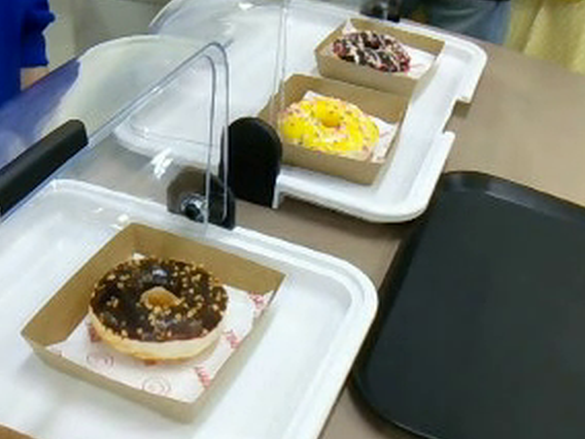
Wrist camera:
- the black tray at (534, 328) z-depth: 0.561 metres
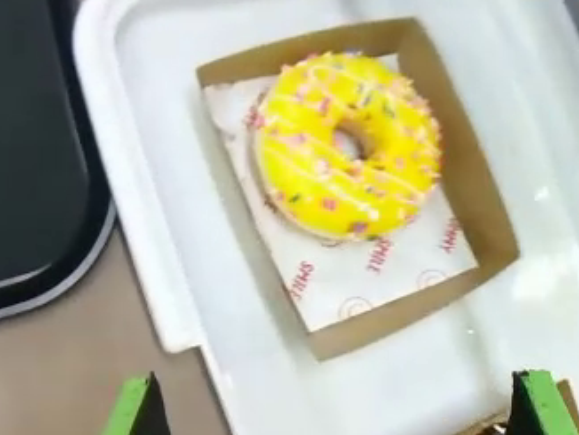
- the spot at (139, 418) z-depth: 0.122 metres
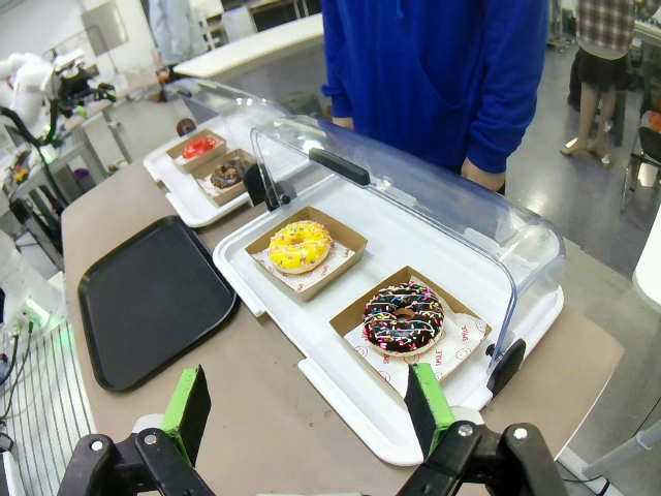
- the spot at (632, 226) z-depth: 1.397 metres
